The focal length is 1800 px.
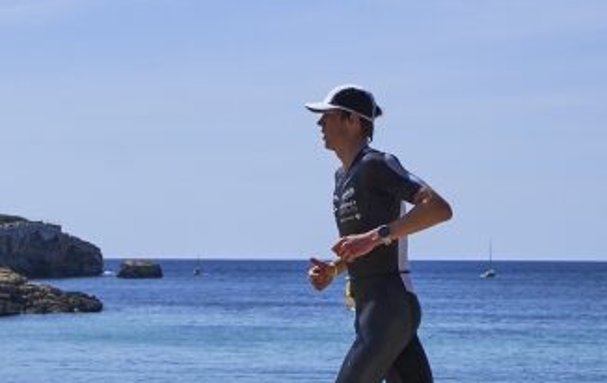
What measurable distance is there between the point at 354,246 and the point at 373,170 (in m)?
0.39

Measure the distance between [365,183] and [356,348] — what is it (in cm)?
67

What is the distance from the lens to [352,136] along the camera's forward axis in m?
7.35

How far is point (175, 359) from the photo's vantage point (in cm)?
5789

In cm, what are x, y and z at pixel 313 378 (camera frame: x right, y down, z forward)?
(28, 503, 4814)

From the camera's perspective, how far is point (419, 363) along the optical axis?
735cm

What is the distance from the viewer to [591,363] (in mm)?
55205

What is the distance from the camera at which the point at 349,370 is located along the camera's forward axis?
7049 mm

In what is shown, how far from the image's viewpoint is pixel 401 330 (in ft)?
23.3

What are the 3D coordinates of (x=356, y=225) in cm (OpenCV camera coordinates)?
(21, 14, 724)

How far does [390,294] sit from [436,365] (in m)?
48.8

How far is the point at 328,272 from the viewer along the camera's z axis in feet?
23.0

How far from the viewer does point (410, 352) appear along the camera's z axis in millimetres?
7330

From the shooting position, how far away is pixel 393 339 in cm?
709

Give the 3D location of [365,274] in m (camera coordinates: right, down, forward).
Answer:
(0.25, 0.33, 7.16)

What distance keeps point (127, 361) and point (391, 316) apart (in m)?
51.9
